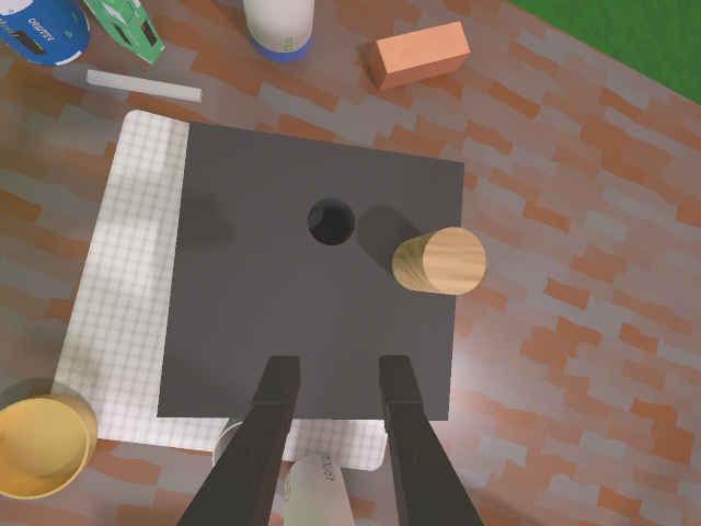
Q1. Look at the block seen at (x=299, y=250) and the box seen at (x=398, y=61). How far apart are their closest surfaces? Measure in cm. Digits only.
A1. 9.3

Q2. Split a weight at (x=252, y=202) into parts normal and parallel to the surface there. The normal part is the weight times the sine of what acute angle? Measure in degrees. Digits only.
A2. 90

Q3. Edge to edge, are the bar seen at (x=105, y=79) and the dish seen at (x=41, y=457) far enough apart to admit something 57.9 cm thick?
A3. no

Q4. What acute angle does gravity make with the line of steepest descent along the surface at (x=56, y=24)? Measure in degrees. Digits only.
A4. 0

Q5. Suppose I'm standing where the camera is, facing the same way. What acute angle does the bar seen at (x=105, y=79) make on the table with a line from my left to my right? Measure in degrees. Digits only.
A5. 5

